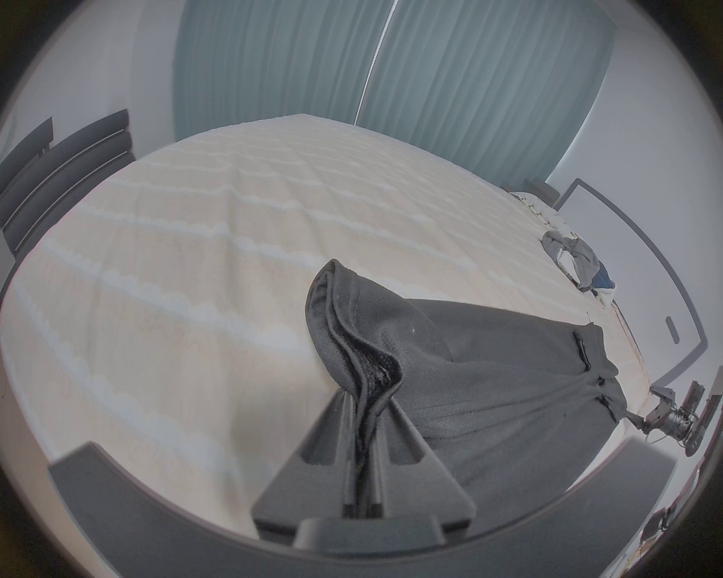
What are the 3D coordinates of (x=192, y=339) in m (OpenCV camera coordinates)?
(-0.108, 0.032, 0.099)

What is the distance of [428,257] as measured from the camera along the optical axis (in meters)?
0.222

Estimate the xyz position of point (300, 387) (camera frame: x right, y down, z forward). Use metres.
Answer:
(-0.036, 0.058, 0.105)

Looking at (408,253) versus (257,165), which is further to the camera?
(257,165)

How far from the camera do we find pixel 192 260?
131mm

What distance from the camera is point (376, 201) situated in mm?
276

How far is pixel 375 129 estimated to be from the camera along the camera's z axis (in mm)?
1144

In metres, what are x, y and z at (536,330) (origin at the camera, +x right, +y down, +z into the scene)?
(0.219, 0.051, 0.189)

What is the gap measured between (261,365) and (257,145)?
0.461 m

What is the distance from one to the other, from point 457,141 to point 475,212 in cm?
124.8

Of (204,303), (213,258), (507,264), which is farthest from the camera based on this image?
(507,264)

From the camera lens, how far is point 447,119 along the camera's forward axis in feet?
3.378

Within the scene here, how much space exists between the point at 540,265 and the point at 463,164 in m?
1.352

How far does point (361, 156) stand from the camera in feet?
1.401

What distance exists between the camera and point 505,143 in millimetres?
1074

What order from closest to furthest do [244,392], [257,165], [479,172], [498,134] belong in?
1. [244,392]
2. [257,165]
3. [498,134]
4. [479,172]

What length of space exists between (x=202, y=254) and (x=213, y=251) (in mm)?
10

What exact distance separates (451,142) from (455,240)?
57.07 inches

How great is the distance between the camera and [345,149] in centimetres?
44.0

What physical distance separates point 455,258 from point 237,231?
254 mm

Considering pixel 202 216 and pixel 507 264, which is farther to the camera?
pixel 507 264

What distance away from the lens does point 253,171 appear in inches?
9.66

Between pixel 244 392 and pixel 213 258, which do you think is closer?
pixel 244 392
